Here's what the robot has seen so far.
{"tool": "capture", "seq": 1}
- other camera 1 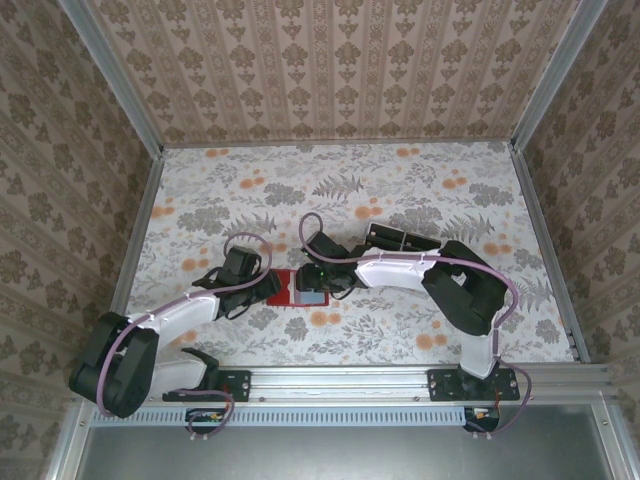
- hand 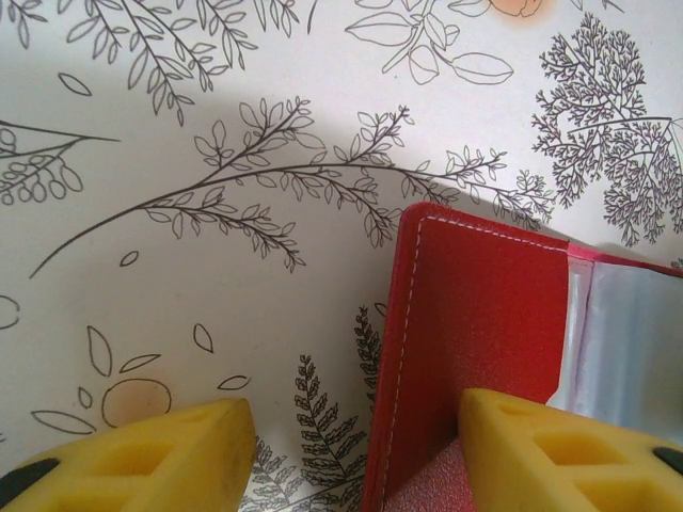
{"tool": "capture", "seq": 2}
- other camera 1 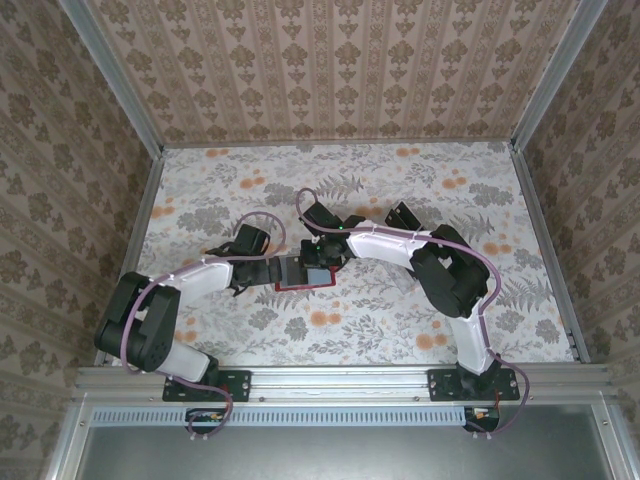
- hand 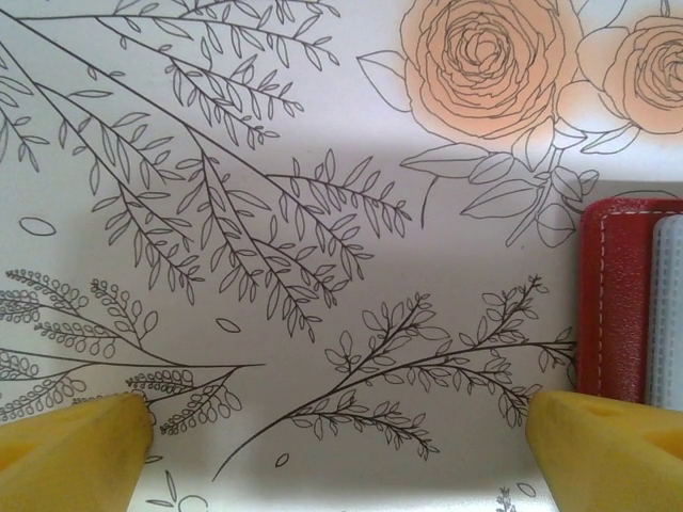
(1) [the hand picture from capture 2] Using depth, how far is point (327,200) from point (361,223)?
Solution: approx 9 mm
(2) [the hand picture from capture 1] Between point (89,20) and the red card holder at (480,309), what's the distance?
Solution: I get 101 mm.
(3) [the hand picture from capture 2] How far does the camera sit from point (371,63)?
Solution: I'd say 91 mm.
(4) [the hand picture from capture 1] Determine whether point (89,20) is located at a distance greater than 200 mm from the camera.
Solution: No.
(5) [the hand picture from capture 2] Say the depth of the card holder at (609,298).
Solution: The card holder at (609,298) sits about 90 mm away.
